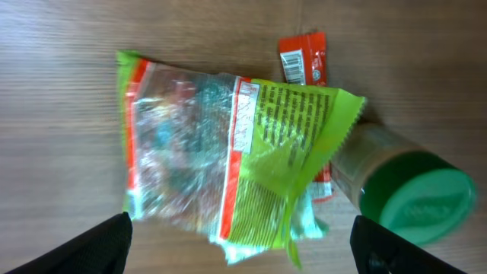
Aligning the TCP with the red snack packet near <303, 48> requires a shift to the right.
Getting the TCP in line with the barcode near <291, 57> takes 1.5 inches to the right and 1.9 inches up.
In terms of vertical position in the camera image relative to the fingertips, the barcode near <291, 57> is further up.
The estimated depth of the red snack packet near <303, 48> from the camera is 7.3 inches.
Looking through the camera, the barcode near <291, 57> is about 7.4 inches away.
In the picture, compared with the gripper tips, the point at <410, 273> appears lower.
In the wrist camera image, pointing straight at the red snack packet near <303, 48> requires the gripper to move up.
